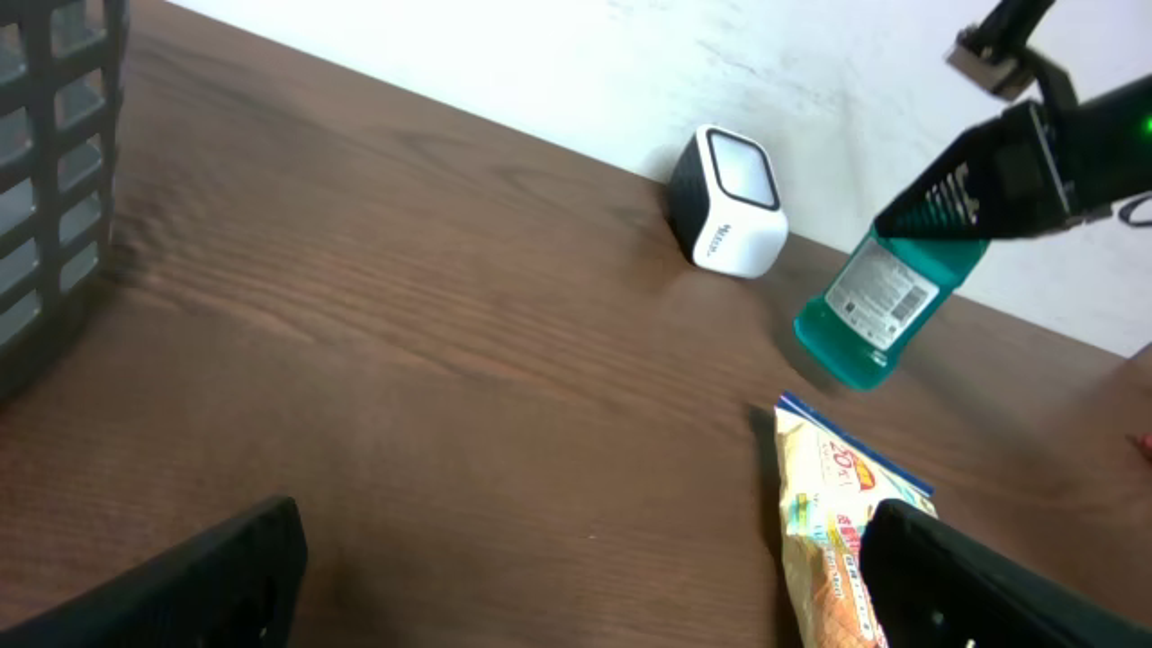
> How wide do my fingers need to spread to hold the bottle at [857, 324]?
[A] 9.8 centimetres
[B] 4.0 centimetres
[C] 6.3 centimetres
C
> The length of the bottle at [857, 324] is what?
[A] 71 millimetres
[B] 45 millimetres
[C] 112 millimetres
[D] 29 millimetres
C
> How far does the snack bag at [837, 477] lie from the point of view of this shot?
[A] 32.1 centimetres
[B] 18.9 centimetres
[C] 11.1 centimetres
A
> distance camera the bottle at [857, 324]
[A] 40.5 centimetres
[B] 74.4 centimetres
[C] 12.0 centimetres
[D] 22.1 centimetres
A
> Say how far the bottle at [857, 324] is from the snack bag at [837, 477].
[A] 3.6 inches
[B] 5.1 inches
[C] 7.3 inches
B
